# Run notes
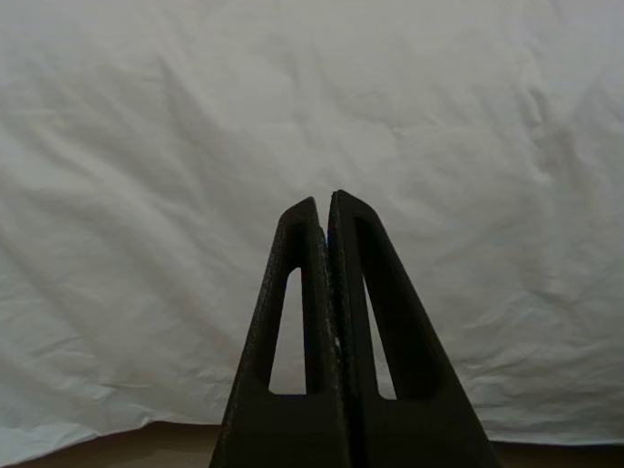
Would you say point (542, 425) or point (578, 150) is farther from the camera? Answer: I'd go with point (542, 425).
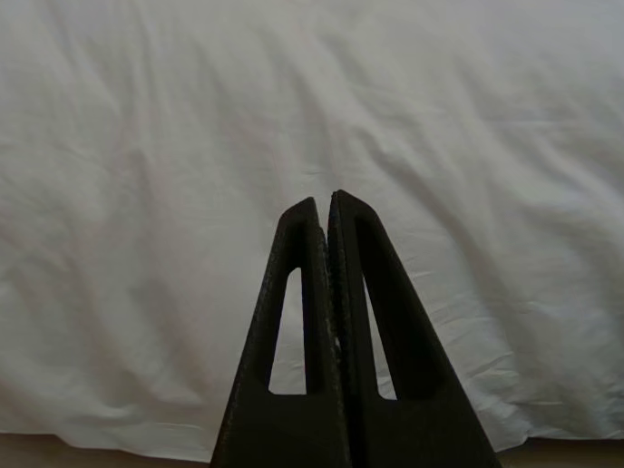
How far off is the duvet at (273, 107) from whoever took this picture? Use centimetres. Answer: Maybe 47.6 cm.
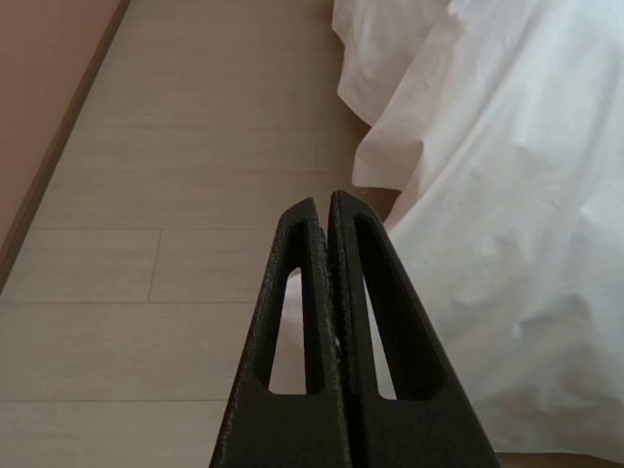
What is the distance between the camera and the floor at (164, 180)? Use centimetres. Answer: About 131.6 cm.
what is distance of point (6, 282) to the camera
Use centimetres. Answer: About 103.5 cm from the camera.
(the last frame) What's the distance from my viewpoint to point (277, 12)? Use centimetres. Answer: About 217.4 cm.
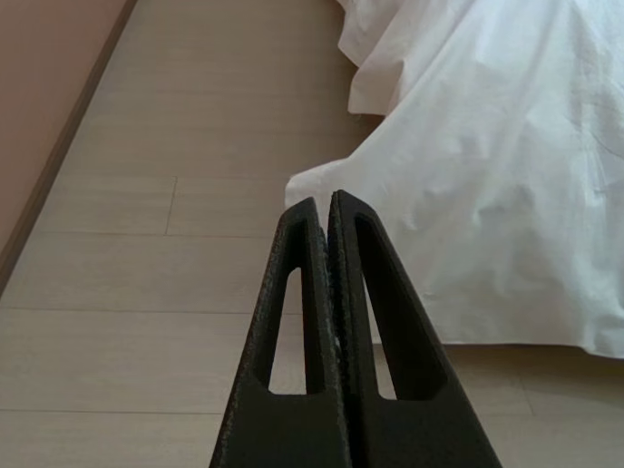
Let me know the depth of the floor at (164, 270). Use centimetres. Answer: Close to 108.5 cm.
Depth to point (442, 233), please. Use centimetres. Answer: Maybe 70.0 cm.
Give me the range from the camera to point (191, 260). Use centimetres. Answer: Somewhere near 111.0 cm.
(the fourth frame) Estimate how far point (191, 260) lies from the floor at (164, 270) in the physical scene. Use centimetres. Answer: Roughly 5.5 cm in a straight line.
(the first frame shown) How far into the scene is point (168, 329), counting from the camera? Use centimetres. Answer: The camera is 56.3 cm from point (168, 329).
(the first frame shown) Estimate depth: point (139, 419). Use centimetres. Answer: Around 63.0 cm.
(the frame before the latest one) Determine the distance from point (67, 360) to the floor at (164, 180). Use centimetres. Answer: I'd say 51.5 cm.
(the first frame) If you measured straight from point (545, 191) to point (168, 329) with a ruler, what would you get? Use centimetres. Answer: Looks like 36.2 cm.
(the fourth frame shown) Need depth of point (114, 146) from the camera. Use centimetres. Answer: Approximately 139.0 cm.
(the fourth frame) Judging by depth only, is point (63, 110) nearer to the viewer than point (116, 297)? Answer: no
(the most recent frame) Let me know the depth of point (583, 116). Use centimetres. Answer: About 64.0 cm from the camera.
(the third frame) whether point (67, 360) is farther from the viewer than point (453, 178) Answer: yes
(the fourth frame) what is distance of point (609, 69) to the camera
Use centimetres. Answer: Approximately 63.2 cm.
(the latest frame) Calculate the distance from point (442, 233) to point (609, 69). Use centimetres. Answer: It's about 23.9 cm.
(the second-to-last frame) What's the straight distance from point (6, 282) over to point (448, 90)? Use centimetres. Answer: Best guess: 86.2 cm.
